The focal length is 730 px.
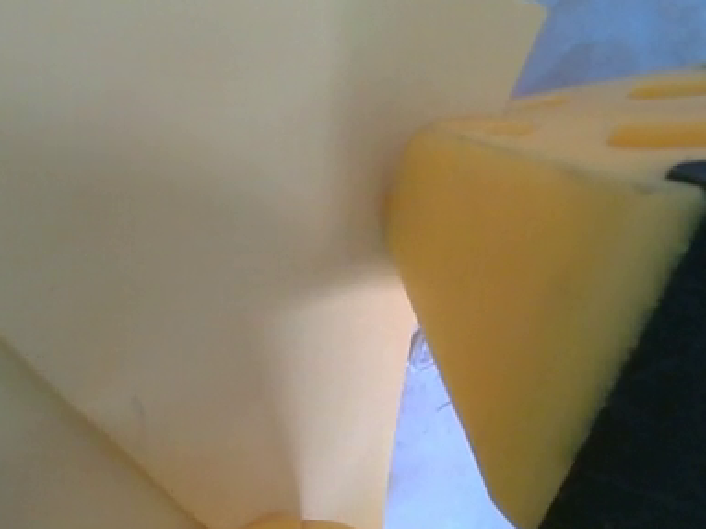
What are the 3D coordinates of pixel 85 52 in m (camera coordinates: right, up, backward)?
(-0.022, 0.018, -0.059)

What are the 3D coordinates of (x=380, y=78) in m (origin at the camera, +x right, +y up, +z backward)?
(0.003, 0.021, -0.083)

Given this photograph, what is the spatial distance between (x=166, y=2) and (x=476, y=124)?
0.122 ft

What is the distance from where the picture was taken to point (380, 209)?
0.088m

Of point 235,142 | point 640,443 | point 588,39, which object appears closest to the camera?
point 640,443

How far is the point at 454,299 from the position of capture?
0.242 ft

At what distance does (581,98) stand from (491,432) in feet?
0.151

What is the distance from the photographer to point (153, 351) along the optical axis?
0.235ft

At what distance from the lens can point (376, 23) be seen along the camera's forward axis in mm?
80

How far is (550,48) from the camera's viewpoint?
0.102 metres

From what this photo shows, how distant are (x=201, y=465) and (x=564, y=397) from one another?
42 mm

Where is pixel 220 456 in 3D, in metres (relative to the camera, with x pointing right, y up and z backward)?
(-0.015, -0.022, -0.081)

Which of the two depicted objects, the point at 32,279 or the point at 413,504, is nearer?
the point at 32,279

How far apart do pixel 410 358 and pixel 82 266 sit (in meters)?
0.050

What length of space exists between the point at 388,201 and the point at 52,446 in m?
0.047

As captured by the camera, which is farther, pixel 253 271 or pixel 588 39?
pixel 588 39

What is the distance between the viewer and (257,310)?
79mm

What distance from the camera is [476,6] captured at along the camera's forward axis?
0.090 m

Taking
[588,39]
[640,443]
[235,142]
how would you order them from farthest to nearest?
[588,39] > [235,142] > [640,443]

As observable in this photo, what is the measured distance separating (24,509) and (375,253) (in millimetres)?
48

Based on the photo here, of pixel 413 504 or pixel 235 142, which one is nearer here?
pixel 235 142

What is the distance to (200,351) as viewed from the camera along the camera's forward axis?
0.075 metres

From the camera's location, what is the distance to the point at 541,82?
0.337 ft
